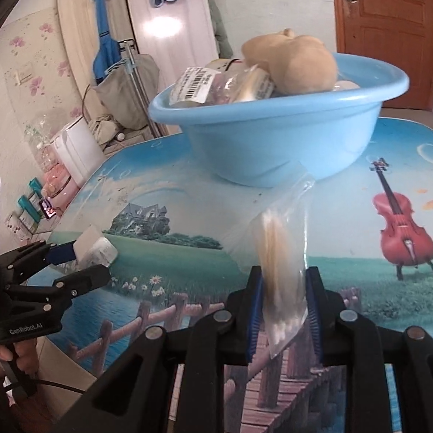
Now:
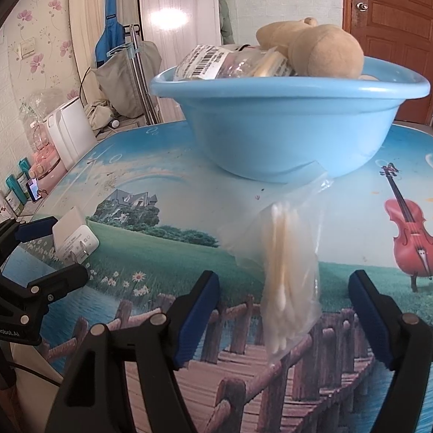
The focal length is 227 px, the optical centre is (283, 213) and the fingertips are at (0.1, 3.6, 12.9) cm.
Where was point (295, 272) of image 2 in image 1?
[285, 272]
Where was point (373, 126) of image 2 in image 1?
[356, 127]
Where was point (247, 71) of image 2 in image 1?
[234, 89]
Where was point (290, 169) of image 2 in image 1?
[282, 174]
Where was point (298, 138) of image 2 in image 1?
[284, 148]
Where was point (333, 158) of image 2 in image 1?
[321, 159]
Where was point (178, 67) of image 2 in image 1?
[173, 90]
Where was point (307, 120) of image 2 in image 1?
[289, 132]
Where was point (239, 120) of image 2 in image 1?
[229, 137]
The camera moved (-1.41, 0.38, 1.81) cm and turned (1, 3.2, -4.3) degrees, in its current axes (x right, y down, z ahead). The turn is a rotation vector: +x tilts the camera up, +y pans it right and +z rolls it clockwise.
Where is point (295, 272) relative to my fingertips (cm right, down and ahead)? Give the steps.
Same point in image 1: (285, 272)
Lens distortion: small
Corrected for the turn = (285, 272) rotated by (-1, -3.2, 4.3) degrees = (268, 276)
Parallax in x = 268 − 295 = -27 px
Pixels from centre = 268 − 283 = -15 px
Depth = (focal length × move right − pixels from centre × move ahead) ÷ parallax = (227 × (-1.41) − (-15) × 1.81) ÷ (-27) = (-320.07 − (-27.15)) ÷ (-27) = -292.92 ÷ (-27) = 10.8 cm
Right of the camera = (x − centre x) × depth ÷ focal length = (295 − 283) × 10.8 ÷ 227 = 0.6 cm
Down from the camera = (y − centre y) × depth ÷ focal length = (272 − 213) × 10.8 ÷ 227 = 2.8 cm
From the fingertips = (right, down, depth) − fingertips = (0.6, 2.8, 10.8) − (0.1, 3.6, 12.9) = (0.5, -0.8, -2.1) cm
Between the fingers? maybe
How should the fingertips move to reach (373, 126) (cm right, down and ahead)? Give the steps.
Same point in image 1: (356, 127)
Lens distortion: too large to triangulate
Estimated depth ≈ 14.1 cm
Right of the camera ≈ 6.3 cm
Down from the camera ≈ -6.1 cm
From the fingertips = (right, down, depth) − fingertips = (6.3, -6.1, 14.1) − (0.1, 3.6, 12.9) = (6.2, -9.7, 1.2) cm
Between the fingers? no
